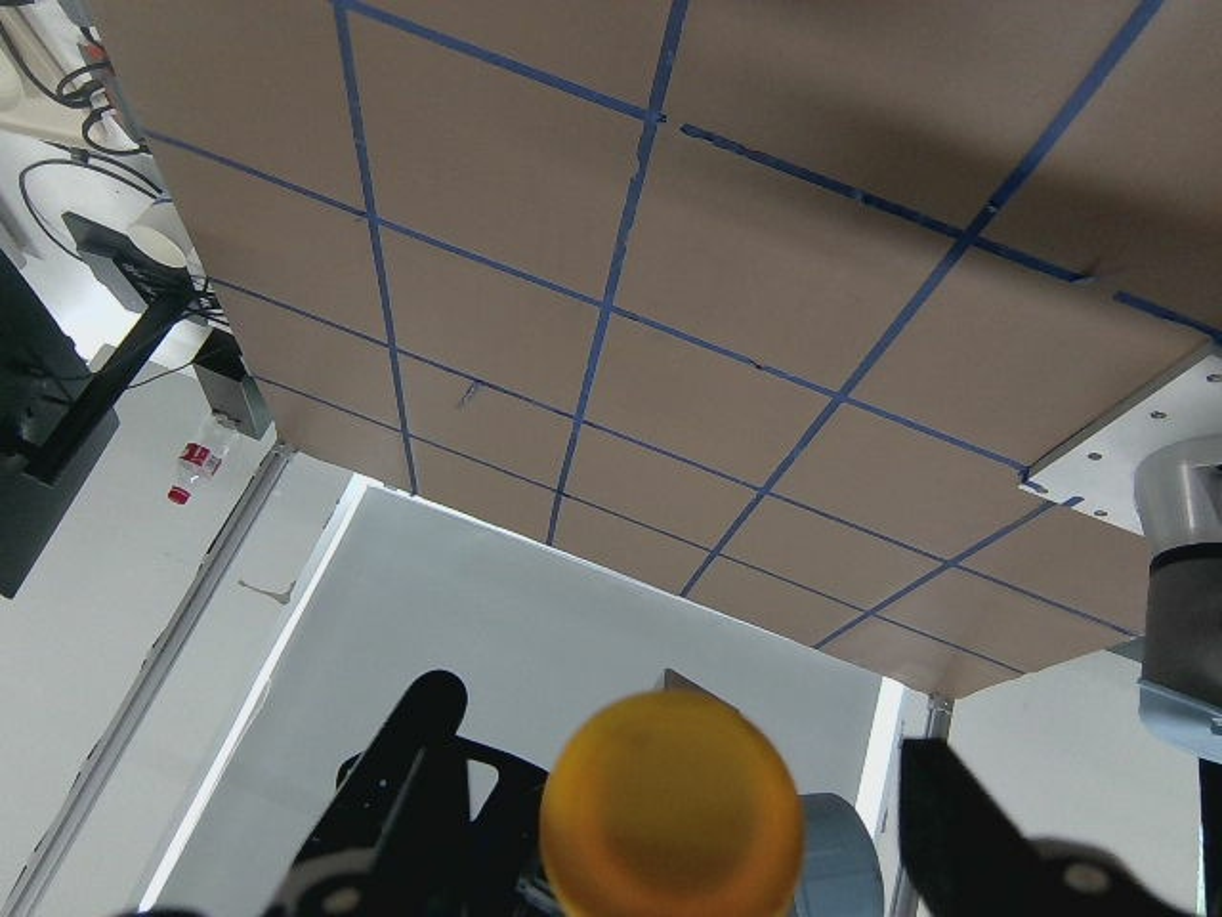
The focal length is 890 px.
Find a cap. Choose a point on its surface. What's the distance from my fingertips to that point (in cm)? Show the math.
Where the fingertips would meet: pixel (680, 778), depth ≈ 16.0 cm
Cap: pixel (669, 805), depth ≈ 12.1 cm
Ahead = object depth − fingertip depth = 12.1 − 16.0 = -3.9 cm
Right of the fingertips ≈ -0.4 cm
Down from the fingertips ≈ -1.0 cm
Distance = √(ahead² + right² + down²) = √((-3.9)² + (-0.4)² + (-1.0)²) = 4.0 cm
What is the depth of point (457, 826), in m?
0.14
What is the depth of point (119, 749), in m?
1.27
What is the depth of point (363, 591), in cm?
252.5
